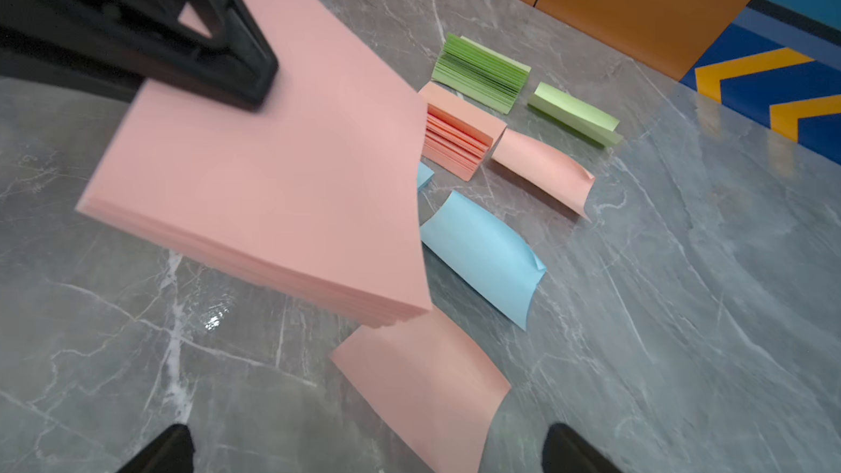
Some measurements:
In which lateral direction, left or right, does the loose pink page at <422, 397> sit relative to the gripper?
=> right
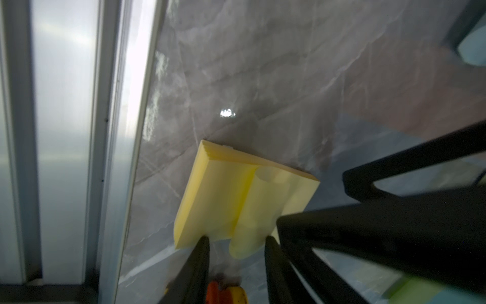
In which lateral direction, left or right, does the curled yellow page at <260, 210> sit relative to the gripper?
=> right
